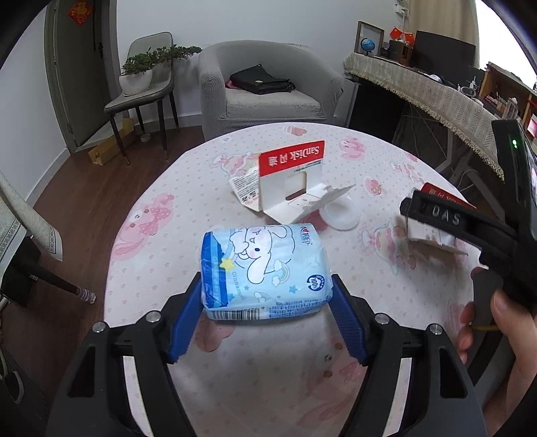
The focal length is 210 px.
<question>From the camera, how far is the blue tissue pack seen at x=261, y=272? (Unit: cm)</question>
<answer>approx. 11.4 centimetres</answer>
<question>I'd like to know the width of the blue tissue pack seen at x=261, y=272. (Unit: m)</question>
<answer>approx. 0.073 metres</answer>
